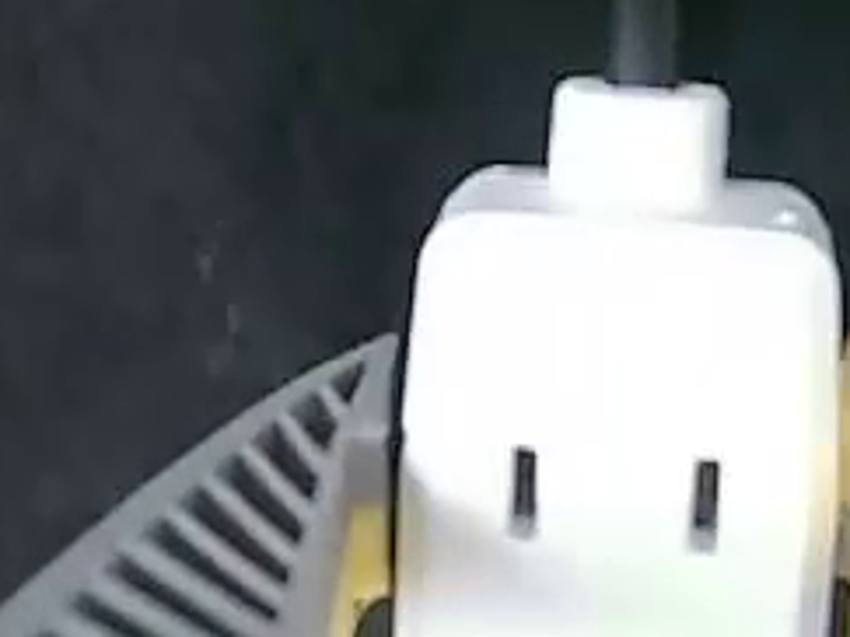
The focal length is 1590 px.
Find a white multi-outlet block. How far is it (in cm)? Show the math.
Location: (620, 463)
Endpoints: (399, 477), (835, 505)
Apparent size = sqrt((835 - 399)^2 + (505 - 477)^2) = 437 px
Physical size ≈ 2.8 cm
Distance from the camera = focal length * physical size / apparent size = 1590 * 2.8 / 437 = 10.2 cm
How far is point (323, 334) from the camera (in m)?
0.117
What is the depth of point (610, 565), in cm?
10.3
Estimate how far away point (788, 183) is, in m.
0.111
